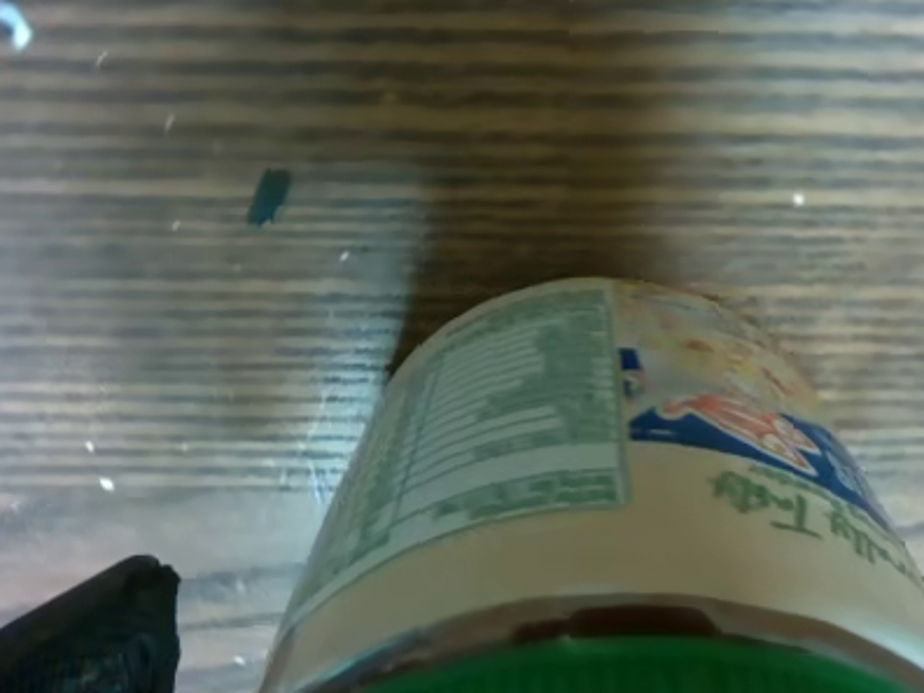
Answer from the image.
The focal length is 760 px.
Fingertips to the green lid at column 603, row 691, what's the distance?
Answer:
48 mm
